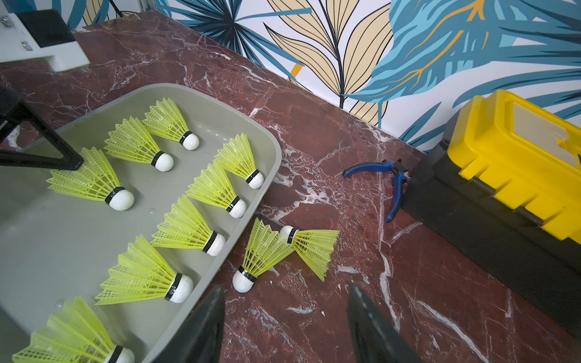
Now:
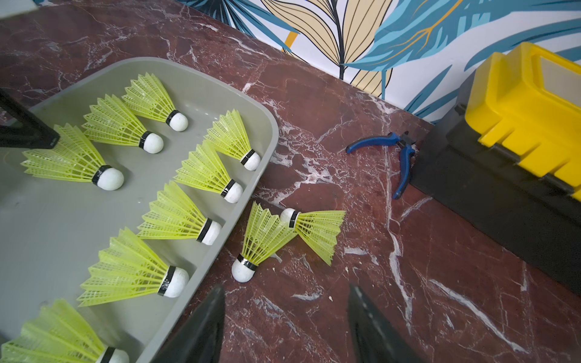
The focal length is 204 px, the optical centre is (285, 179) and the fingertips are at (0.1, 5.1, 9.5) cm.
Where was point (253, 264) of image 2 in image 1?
[252, 276]
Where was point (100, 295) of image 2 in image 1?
[115, 295]
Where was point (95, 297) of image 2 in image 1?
[111, 297]
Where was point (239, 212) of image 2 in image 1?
[243, 227]
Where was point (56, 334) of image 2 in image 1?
[75, 328]
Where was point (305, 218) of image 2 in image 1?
[302, 236]
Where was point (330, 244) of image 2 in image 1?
[324, 261]
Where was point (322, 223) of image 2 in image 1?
[317, 241]
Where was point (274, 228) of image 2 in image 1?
[273, 243]
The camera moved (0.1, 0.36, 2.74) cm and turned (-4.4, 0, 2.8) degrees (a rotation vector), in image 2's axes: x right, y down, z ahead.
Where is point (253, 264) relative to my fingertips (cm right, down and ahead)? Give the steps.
Same point in image 1: (252, 276)
Lens distortion: small
Without the rotation = (252, 276) rotated by (4.4, 0, -2.8) degrees = (257, 259)
Shift in y = 259 - 264 = -5 px, too small to triangulate
Depth ~ 22.3 cm
Right of the camera ~ -3.5 cm
Down from the camera ~ 8.7 cm
Offset = (right, down, depth) - fingertips = (-3.5, 8.7, 22.3) - (0.1, 5.1, 9.5) = (-3.6, 3.6, 12.8) cm
Between the fingers? no
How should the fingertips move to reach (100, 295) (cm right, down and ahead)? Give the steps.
Same point in image 1: (115, 295)
Lens distortion: small
Without the rotation = (115, 295) rotated by (4.4, 0, -2.8) degrees = (127, 283)
Shift in x = 127 - 100 = 27 px
Pixels from centre = 127 - 285 = -158 px
Depth = (focal length * move right - pixels from centre * move ahead) / shift = (204 * 0.1 - (-158) * 2.74) / 27 = (20.4 - (-432.92)) / 27 = 453.32 / 27 = 16.8 cm
Right of the camera ~ -15.3 cm
Down from the camera ~ 8.9 cm
Offset = (right, down, depth) - fingertips = (-15.3, 8.9, 16.8) - (0.1, 5.1, 9.5) = (-15.4, 3.8, 7.3) cm
Between the fingers? no
